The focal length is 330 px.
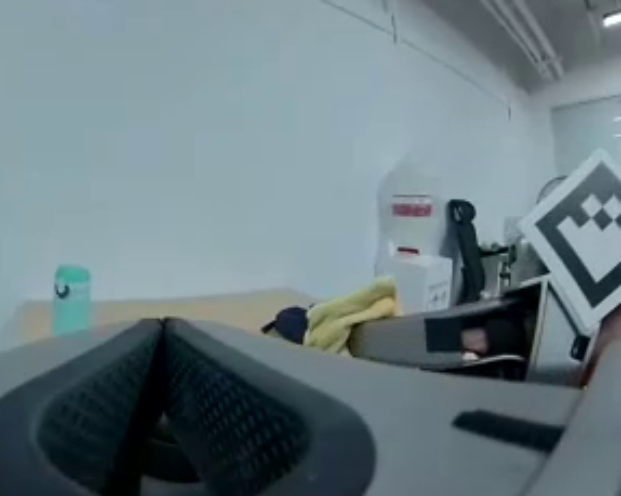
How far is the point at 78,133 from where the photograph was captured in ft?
2.690

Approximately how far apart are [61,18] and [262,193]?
1062 mm

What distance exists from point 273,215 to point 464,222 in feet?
6.425

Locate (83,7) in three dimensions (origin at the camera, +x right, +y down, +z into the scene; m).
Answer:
(-0.718, -0.821, 0.733)

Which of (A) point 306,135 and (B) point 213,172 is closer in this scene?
(B) point 213,172

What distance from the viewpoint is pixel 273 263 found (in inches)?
58.81

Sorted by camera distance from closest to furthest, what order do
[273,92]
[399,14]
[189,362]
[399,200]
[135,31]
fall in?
[189,362], [135,31], [273,92], [399,200], [399,14]

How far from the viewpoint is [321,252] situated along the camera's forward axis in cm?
170.8

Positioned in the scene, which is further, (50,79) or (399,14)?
(399,14)

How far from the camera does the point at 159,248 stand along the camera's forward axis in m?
1.096

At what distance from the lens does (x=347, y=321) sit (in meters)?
0.243

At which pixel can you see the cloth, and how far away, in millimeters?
[355,315], 244 millimeters

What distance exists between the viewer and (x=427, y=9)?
256.4 centimetres

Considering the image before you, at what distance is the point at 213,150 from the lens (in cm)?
119.9

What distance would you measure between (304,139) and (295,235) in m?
0.446

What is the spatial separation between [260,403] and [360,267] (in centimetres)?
190.0

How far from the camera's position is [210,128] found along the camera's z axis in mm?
1181

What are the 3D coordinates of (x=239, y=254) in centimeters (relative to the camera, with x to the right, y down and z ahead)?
(-28.1, 3.2, 135.4)
